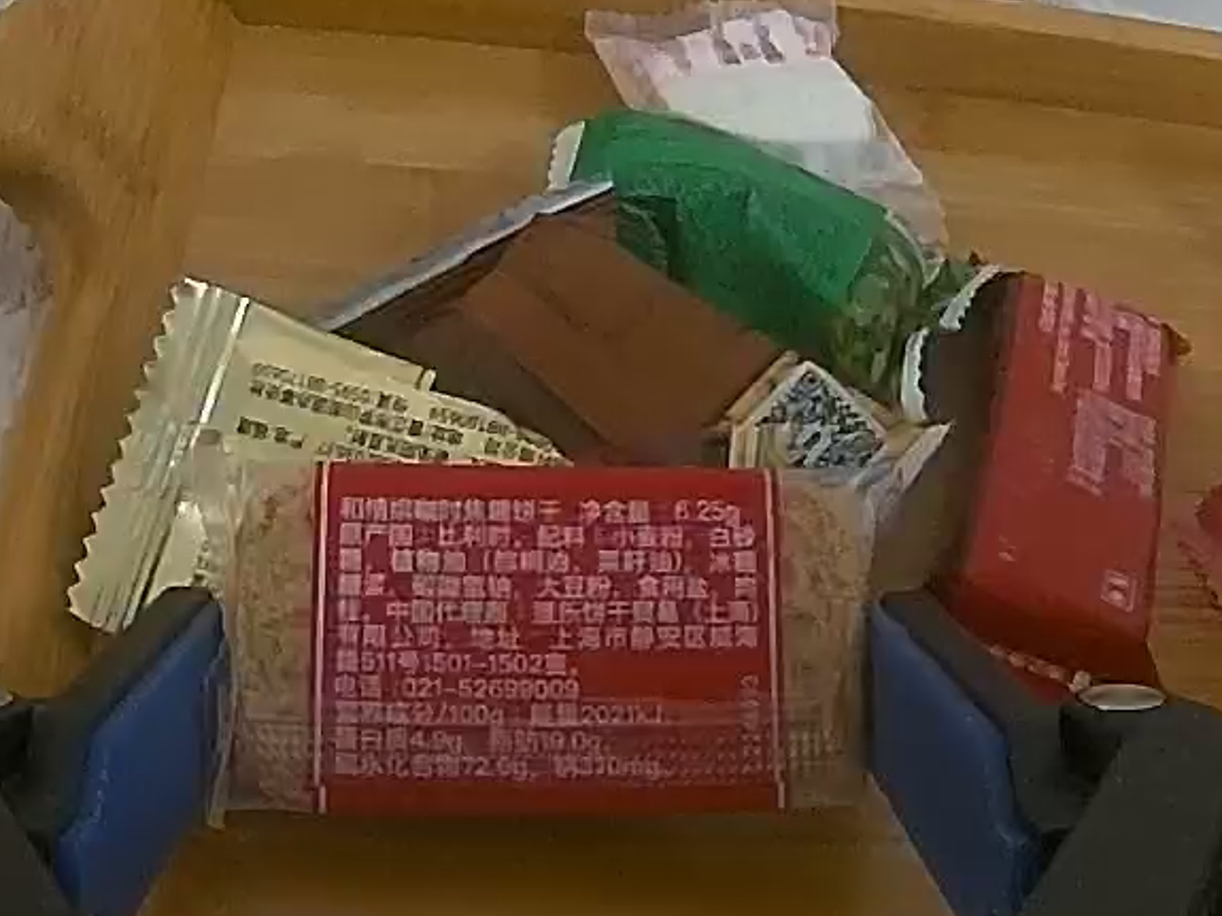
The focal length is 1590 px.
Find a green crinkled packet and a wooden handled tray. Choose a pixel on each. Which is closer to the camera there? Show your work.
Green crinkled packet: at (749, 232), depth ≈ 20.7 cm
Wooden handled tray: at (275, 107), depth ≈ 25.9 cm
Depths: 20.7 < 25.9
Closer to the camera: green crinkled packet
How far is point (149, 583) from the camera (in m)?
0.159
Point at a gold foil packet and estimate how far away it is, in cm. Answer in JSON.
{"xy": [241, 385], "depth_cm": 16.9}
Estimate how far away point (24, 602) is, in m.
0.165
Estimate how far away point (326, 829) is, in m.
0.153
